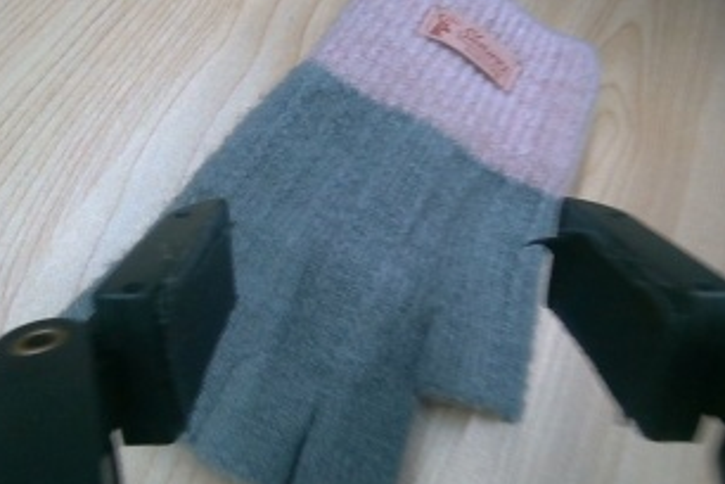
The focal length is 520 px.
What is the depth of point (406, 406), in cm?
13.7
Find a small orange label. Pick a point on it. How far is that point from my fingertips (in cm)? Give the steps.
Where the fingertips would meet: pixel (380, 222), depth ≈ 10.8 cm
Small orange label: pixel (446, 27), depth ≈ 14.6 cm
Forward = object depth - fingertip depth = 14.6 - 10.8 = 3.8 cm
Right of the fingertips ≈ 2.1 cm
Down from the fingertips ≈ -5.7 cm
Distance = √(forward² + right² + down²) = √(3.8² + 2.1² + (-5.7)²) = 7.2 cm
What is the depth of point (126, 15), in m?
0.18
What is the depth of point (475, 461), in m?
0.14
